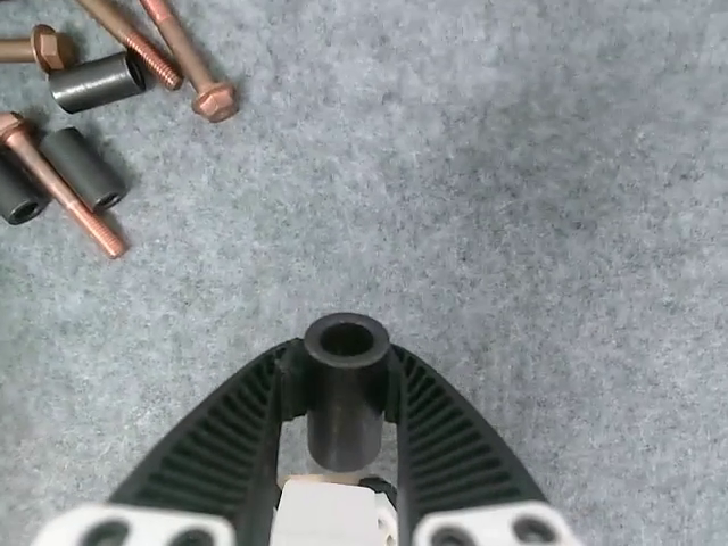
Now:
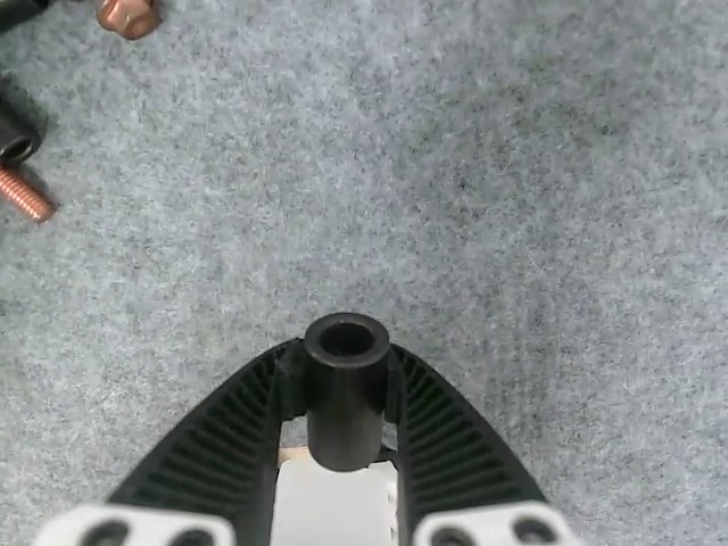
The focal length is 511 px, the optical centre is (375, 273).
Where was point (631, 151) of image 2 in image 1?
[602, 243]
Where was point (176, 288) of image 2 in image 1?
[218, 323]
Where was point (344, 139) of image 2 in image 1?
[371, 213]
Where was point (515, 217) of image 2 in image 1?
[506, 288]
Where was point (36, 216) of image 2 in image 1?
[112, 253]
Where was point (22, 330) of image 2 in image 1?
[77, 348]
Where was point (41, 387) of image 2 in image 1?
[85, 401]
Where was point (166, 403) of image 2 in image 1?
hidden
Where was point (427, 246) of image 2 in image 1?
[432, 305]
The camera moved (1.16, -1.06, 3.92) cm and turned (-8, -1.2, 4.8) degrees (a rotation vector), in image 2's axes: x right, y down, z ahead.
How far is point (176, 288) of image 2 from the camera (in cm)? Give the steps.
Same point in image 1: (218, 323)
Lens distortion: small
Without the rotation = (218, 323) rotated by (8, 1.2, -4.8) degrees = (232, 264)
Disparity in x = 232 - 176 = 56 px
Pixels from centre = 232 - 375 = -143 px
Depth = (focal length * move right - pixels from centre * move ahead) / disparity = (511 * 1.16 - (-143) * 3.92) / 56 = (592.76 - (-560.56)) / 56 = 1153.32 / 56 = 20.6 cm
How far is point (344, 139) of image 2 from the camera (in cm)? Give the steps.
Same point in image 1: (371, 213)
Lens distortion: small
Without the rotation = (371, 213) rotated by (8, 1.2, -4.8) degrees = (374, 139)
Disparity in x = 374 - 344 = 30 px
Pixels from centre = 374 - 375 = -1 px
Depth = (focal length * move right - pixels from centre * move ahead) / disparity = (511 * 1.16 - (-1) * 3.92) / 30 = (592.76 - (-3.92)) / 30 = 596.68 / 30 = 19.9 cm
